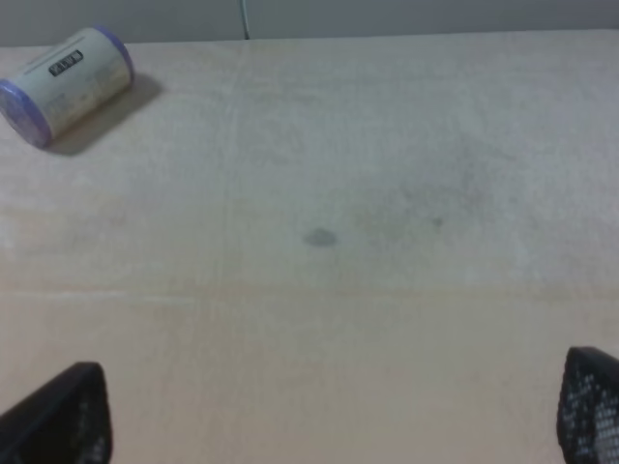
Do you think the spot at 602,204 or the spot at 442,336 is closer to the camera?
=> The spot at 442,336 sits closer.
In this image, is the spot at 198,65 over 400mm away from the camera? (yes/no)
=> yes
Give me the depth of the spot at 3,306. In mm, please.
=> About 438mm from the camera.
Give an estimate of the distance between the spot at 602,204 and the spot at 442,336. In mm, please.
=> Approximately 195mm.
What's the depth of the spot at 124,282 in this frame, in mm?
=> Close to 450mm.
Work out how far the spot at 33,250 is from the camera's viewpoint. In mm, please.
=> The spot at 33,250 sits about 472mm away.
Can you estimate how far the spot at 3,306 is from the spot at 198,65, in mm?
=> The distance is about 326mm.
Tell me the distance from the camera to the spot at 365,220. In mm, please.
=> About 486mm from the camera.
